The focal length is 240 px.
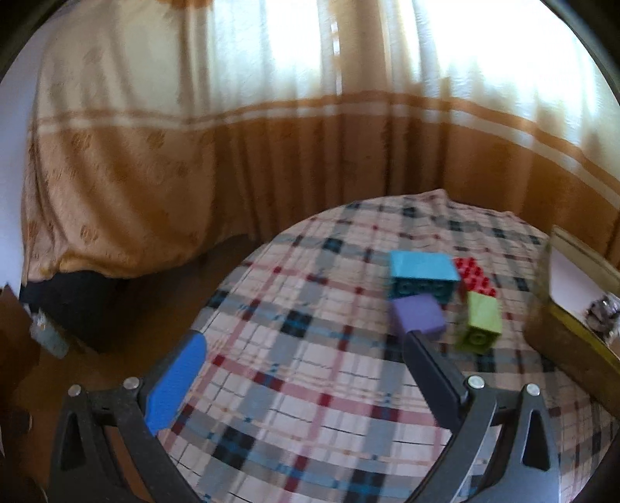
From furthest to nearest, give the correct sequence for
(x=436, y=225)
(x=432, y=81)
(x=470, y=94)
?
1. (x=432, y=81)
2. (x=470, y=94)
3. (x=436, y=225)

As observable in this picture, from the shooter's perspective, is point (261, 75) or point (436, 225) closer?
point (436, 225)

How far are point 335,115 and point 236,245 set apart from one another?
0.964 meters

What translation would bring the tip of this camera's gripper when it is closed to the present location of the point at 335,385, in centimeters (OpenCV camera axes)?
(2.2, 4.8, 1.6)

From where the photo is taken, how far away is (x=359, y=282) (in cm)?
22.4

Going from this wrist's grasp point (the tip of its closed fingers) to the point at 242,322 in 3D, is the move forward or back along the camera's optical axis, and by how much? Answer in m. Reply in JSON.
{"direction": "forward", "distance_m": 0.058}

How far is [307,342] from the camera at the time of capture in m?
0.174

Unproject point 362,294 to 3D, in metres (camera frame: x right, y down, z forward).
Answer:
(0.055, 0.027, 0.211)

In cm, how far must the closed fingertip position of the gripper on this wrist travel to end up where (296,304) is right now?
7.3

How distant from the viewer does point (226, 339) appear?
0.175 m

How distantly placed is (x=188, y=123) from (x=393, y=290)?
1.095 metres

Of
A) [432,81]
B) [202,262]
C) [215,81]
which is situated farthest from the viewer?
[202,262]

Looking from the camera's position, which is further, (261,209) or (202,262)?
(202,262)

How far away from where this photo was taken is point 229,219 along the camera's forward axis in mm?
1225

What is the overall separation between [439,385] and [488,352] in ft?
0.438

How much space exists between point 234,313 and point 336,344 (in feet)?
0.294

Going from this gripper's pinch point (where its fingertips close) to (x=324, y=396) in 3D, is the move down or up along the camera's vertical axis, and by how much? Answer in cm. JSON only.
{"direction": "down", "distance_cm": 5.3}

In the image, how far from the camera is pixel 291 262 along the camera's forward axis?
0.245 m

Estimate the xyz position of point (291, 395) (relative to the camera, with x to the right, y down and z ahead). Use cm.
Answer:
(-0.8, 8.7, 14.1)

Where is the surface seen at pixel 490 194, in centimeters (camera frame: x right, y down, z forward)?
(45.9, -17.2, 42.8)

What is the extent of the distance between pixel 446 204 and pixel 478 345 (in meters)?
0.252

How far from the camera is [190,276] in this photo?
1200mm

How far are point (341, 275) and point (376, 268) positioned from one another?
0.040 m

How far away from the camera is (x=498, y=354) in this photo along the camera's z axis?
139 mm

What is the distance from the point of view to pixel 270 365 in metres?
0.158

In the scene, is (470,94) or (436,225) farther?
(470,94)

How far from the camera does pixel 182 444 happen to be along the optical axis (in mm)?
105
